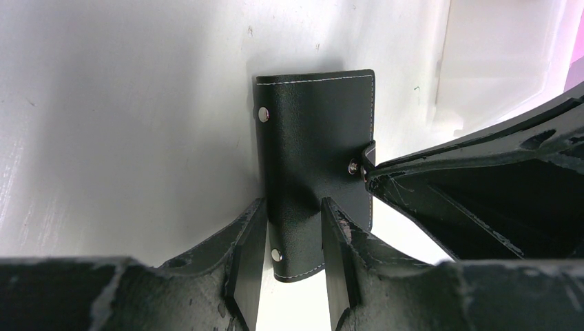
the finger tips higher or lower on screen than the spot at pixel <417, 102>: Lower
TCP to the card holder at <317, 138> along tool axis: 25 mm
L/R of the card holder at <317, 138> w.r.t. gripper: Right
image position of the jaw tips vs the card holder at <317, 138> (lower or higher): Lower
